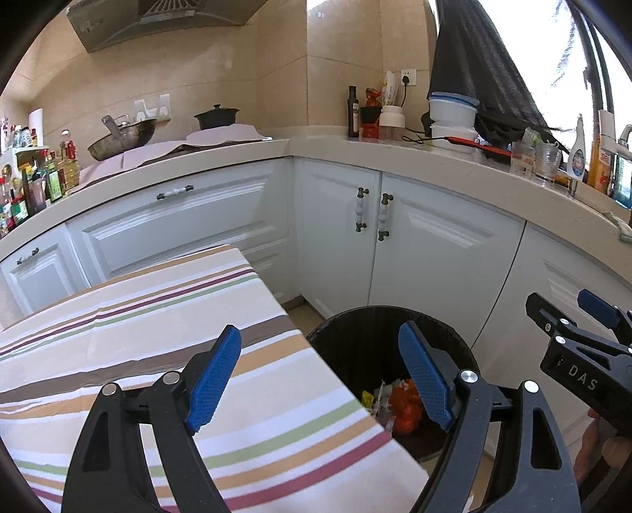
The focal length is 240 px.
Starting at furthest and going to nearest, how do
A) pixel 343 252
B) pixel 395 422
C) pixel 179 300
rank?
pixel 343 252 > pixel 395 422 > pixel 179 300

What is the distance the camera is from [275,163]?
76.7 centimetres

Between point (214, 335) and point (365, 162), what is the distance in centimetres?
47.5

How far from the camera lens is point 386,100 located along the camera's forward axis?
2.800 feet

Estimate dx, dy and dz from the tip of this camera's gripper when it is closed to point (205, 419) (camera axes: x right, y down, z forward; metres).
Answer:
(-0.040, 0.020, -0.064)

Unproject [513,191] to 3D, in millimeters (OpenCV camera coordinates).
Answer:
(299, -114, 271)

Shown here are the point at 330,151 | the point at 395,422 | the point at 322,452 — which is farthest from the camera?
the point at 330,151

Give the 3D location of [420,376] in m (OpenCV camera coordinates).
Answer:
(0.042, 0.046, 0.087)

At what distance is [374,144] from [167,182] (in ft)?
1.88

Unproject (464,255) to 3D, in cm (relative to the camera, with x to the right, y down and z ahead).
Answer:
(28.7, -1.8, 41.9)

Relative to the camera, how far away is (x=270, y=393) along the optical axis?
19.8 centimetres

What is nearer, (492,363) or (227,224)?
(492,363)

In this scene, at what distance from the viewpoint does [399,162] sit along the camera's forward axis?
44.2 cm

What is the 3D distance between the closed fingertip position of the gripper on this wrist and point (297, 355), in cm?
12.4

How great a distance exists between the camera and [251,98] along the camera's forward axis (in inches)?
41.05

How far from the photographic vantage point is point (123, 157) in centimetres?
54.5

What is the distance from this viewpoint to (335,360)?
15.54 inches

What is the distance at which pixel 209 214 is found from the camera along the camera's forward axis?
712 millimetres

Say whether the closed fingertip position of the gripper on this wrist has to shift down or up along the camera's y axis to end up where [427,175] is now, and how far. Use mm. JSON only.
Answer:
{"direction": "up", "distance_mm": 204}

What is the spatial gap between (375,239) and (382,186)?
0.461 ft

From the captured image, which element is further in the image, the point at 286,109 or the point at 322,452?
the point at 286,109

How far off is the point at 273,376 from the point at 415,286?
43.9 centimetres

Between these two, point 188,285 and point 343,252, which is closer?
point 188,285

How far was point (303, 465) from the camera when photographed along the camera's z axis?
13.9cm

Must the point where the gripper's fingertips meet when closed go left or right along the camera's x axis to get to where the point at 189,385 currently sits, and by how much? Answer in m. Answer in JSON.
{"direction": "left", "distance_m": 0.045}

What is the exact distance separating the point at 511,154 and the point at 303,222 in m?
0.74

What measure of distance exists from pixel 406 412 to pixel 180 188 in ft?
2.56
